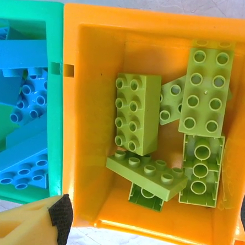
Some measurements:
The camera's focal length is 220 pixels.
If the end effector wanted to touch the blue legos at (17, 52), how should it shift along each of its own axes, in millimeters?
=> 97 to the left, 51 up, 90 forward
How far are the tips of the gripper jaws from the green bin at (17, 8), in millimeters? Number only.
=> 129
